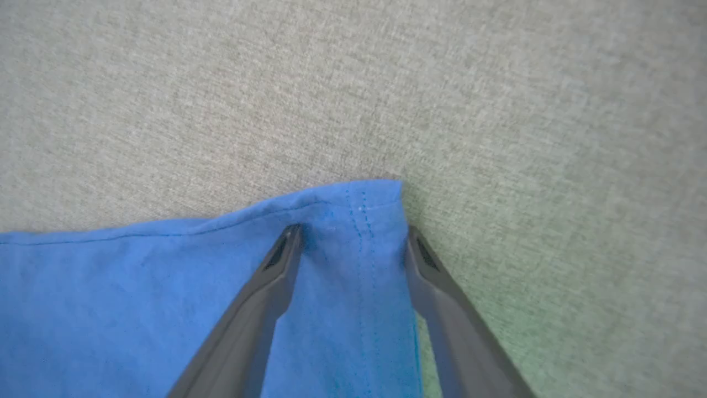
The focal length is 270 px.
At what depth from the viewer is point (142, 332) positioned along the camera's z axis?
115 mm

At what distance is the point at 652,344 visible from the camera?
82 millimetres

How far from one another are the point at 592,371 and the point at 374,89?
0.118 m

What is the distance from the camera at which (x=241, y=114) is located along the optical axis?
10.1 cm

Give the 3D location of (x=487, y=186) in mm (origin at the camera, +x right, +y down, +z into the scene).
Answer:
(44, -4, 88)

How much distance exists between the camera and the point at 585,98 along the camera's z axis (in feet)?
0.270

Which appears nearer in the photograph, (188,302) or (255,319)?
(255,319)

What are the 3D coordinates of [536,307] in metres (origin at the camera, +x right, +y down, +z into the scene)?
(0.060, 0.036, 0.087)

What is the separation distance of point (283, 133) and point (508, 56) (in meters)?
0.079

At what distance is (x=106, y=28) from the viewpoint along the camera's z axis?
109mm

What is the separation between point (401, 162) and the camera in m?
0.092

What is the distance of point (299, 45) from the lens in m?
0.096

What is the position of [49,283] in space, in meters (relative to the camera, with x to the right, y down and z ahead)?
(-0.141, 0.040, 0.120)

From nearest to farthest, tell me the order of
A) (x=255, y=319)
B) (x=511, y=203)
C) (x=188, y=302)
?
(x=255, y=319), (x=511, y=203), (x=188, y=302)

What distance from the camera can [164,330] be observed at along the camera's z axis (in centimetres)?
11.2

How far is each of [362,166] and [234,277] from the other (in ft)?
0.214

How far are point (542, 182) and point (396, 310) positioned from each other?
0.064 m

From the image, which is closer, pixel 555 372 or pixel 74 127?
pixel 555 372

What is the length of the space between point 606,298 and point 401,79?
96mm

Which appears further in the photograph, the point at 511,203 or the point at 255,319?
the point at 511,203

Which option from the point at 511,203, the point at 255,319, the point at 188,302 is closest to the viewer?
the point at 255,319

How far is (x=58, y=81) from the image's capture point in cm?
11.5

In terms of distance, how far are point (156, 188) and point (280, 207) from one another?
5.5cm
